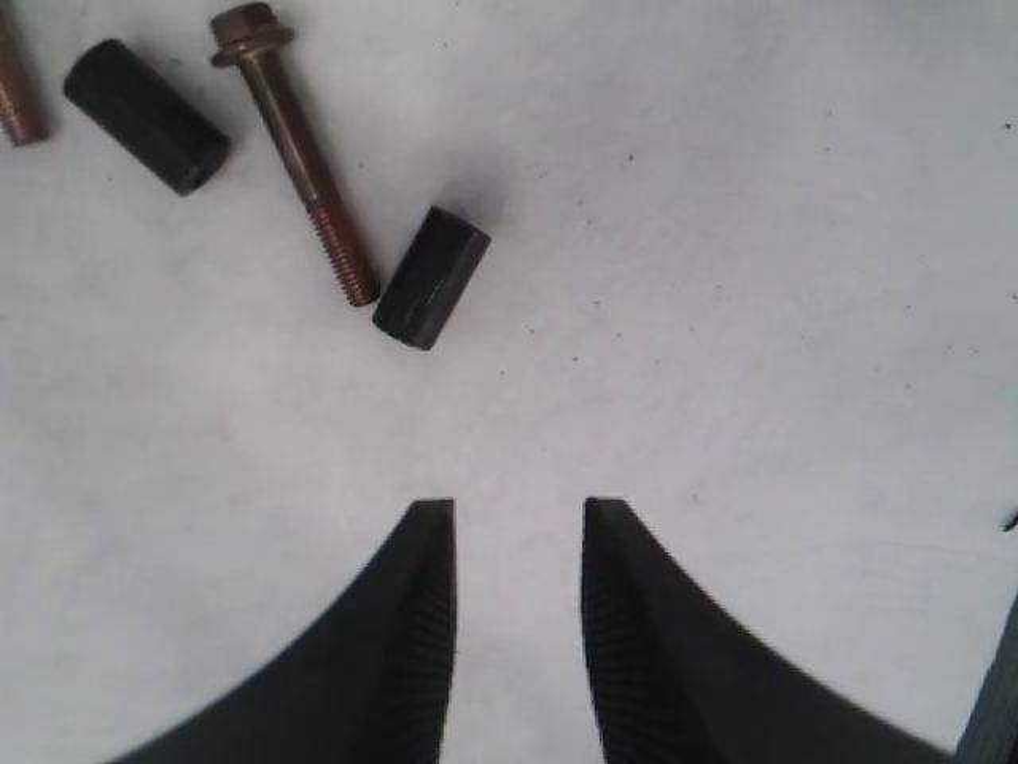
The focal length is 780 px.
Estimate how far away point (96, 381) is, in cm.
20.5
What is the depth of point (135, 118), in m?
0.180
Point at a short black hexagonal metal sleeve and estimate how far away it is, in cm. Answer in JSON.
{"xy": [433, 280], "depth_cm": 19.7}
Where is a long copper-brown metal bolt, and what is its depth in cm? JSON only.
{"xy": [293, 150], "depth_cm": 19.0}
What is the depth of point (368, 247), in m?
0.207
